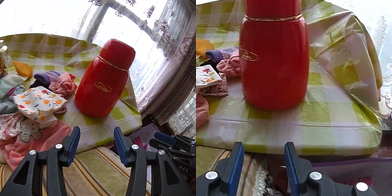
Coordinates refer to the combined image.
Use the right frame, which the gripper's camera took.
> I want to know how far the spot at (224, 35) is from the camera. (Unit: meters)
0.581
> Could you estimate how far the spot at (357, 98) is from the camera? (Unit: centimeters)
33.4
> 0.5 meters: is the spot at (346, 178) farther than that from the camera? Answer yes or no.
No
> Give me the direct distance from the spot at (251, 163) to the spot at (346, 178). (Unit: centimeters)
19.8
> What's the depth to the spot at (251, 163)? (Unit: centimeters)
22.5
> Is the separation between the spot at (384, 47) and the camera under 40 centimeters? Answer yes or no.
No
